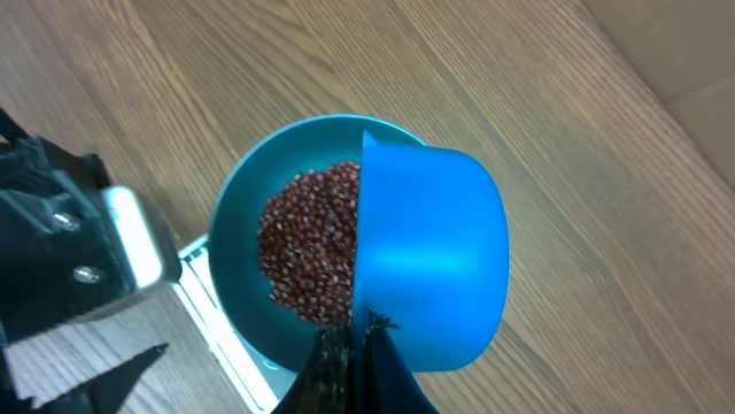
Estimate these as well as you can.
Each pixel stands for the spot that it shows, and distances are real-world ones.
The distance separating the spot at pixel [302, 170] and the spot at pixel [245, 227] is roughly 6.0cm.
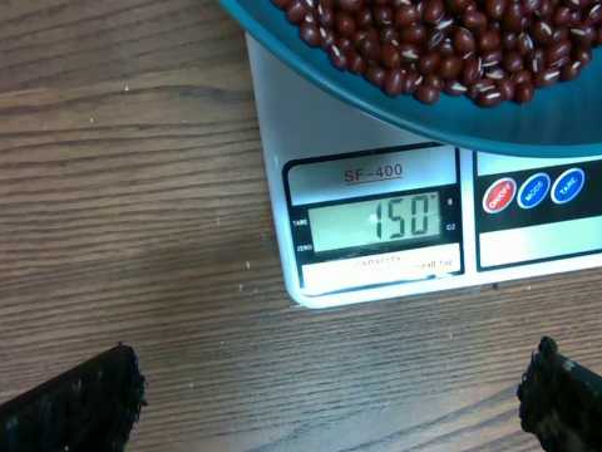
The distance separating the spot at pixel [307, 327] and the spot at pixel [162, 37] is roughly 13.6cm.
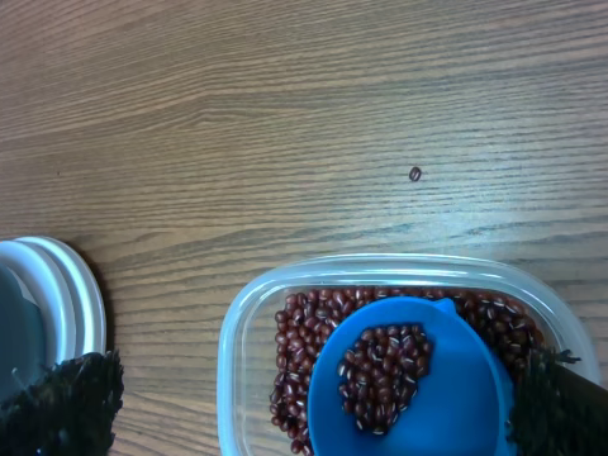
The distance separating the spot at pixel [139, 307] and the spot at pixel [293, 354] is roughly 15.0cm.
